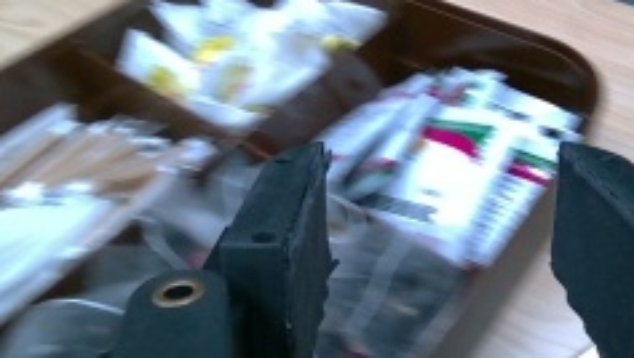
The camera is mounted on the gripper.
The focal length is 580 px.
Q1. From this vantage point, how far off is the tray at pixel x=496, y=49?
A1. About 11.0 inches.

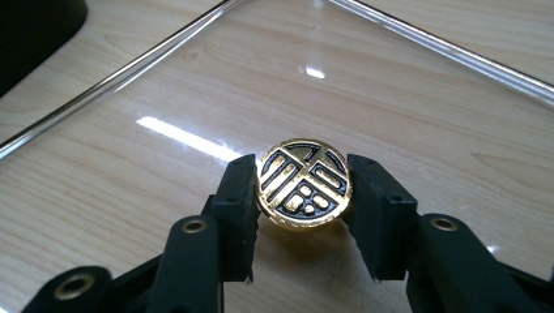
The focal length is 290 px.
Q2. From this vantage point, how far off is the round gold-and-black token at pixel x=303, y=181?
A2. About 3.4 inches.

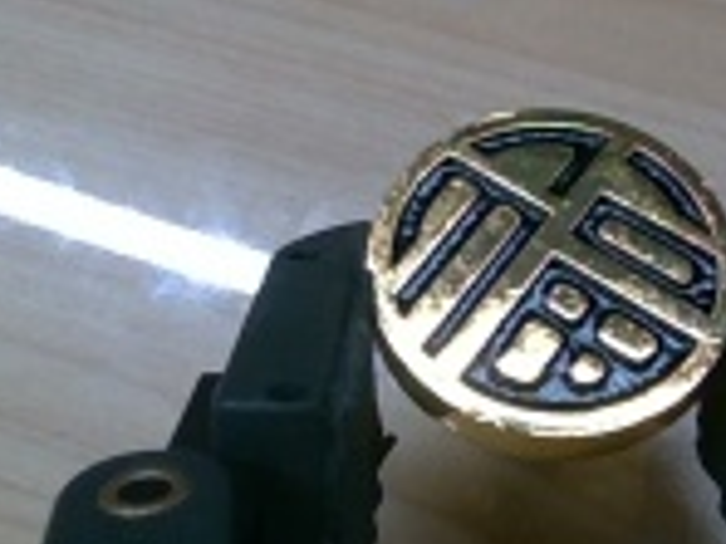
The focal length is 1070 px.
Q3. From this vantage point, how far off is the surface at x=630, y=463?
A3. About 4.7 inches.

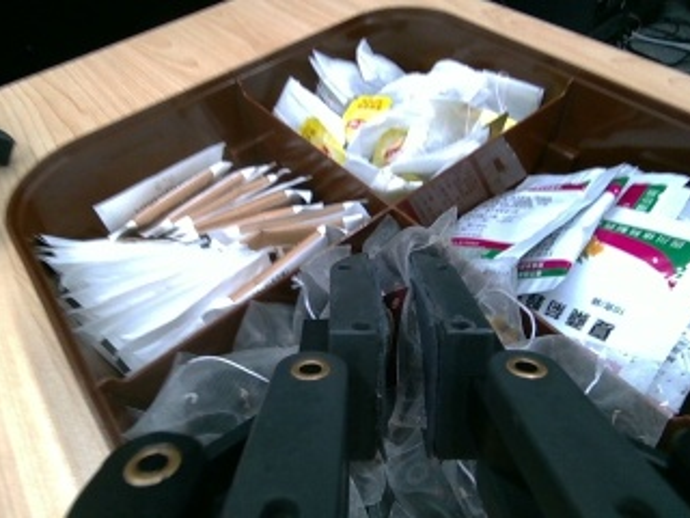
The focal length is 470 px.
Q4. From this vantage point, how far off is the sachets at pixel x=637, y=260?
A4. About 6.9 inches.

